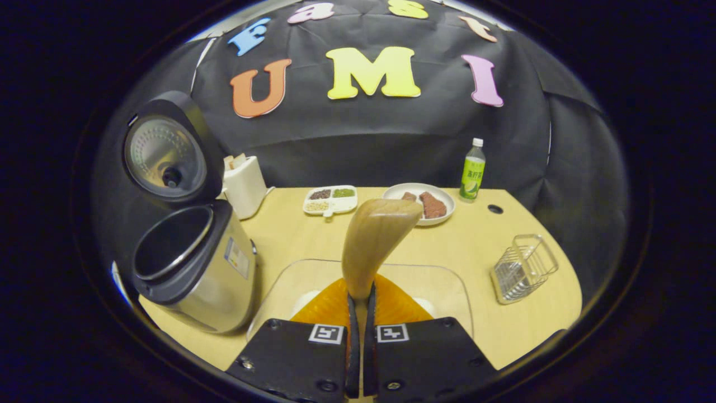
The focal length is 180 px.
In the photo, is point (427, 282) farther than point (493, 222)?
No

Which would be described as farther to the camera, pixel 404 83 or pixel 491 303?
pixel 404 83

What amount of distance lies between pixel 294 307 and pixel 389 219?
26.6cm

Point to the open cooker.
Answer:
(190, 268)

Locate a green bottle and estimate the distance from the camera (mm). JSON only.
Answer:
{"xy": [471, 170], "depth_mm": 437}

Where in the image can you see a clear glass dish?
[447,280]

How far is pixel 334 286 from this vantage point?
119mm

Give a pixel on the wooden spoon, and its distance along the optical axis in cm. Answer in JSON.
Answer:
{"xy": [377, 238], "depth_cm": 8.4}

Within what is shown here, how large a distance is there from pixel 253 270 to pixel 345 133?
577 mm

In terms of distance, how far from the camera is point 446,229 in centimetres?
39.4

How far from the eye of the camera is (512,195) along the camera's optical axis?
676 mm

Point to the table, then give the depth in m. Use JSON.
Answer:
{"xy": [475, 246], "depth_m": 0.326}

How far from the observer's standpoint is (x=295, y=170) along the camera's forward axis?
69.6cm

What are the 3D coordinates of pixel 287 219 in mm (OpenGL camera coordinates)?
(-200, -44, -476)

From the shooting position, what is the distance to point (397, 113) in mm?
569

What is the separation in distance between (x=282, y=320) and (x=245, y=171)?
1.641ft

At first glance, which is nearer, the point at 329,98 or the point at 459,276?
the point at 459,276

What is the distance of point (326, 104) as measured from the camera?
559 mm

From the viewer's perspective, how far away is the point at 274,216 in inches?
19.24

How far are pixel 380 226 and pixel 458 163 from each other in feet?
2.348

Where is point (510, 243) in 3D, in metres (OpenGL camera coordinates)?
(0.361, -0.104, -0.306)

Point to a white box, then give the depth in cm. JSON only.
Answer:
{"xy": [244, 184], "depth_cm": 43.0}

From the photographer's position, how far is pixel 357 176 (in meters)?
0.705
